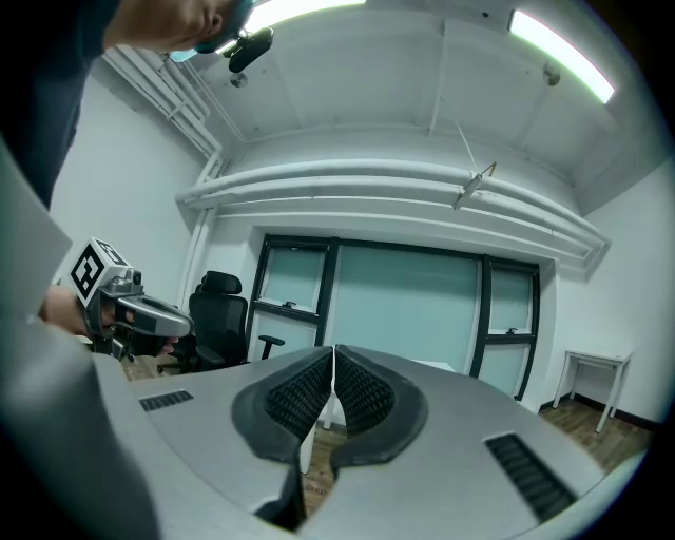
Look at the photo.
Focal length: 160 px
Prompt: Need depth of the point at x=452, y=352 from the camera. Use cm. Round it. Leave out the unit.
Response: 138

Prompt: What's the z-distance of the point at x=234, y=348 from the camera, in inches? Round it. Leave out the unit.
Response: 44

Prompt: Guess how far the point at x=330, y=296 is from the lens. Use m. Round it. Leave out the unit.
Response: 1.71

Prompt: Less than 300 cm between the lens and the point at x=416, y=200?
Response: Yes.

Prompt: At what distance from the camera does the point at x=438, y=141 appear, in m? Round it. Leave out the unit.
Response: 1.44

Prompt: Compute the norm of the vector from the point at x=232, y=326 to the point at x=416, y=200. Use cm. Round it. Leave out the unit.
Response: 190

